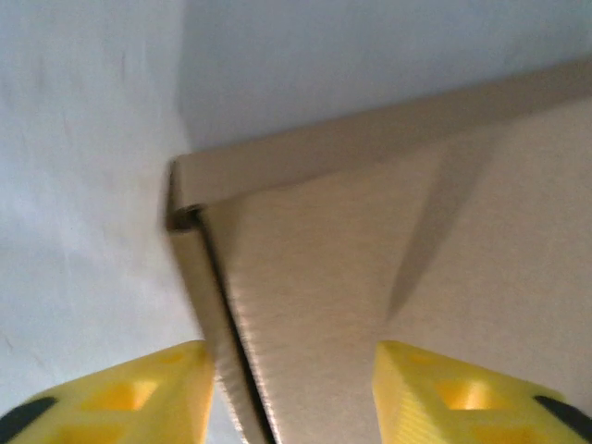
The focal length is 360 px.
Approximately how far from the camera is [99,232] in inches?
4.05

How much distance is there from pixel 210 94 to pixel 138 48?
20 millimetres

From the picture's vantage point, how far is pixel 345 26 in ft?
0.322

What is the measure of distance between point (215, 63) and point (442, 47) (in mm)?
69

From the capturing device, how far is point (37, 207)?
3.74 inches

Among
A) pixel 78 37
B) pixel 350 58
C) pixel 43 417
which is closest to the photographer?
pixel 43 417

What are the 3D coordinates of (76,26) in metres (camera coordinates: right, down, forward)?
(-0.048, -0.044, 0.081)

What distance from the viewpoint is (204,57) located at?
0.091 meters

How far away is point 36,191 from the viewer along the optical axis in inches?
3.67

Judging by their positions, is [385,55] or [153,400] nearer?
[153,400]

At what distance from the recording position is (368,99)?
0.359 ft

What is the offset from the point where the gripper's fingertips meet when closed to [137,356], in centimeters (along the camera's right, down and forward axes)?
(-5.5, 1.2, 3.4)

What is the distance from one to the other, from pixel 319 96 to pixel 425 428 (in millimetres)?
85

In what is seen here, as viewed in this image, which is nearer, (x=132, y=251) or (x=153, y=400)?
(x=153, y=400)

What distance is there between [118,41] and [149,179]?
0.035 metres

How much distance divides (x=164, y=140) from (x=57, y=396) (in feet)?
0.207

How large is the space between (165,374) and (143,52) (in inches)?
2.89

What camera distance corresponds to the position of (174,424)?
6.5cm

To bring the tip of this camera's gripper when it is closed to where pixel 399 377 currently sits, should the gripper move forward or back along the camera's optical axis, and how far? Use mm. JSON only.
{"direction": "back", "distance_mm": 19}

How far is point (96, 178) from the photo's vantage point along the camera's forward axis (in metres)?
0.096

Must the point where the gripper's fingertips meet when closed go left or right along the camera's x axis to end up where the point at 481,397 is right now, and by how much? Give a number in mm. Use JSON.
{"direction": "right", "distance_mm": 36}

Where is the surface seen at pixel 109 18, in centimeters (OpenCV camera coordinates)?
(-4.1, -4.7, 8.2)

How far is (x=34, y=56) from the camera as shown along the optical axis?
0.265 ft

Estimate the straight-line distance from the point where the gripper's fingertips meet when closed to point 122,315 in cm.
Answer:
6.1

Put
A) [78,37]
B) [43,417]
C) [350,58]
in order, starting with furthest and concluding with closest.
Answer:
1. [350,58]
2. [78,37]
3. [43,417]

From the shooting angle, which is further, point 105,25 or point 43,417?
point 105,25

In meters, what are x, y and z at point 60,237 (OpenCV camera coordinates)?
(-0.064, 0.004, 0.100)
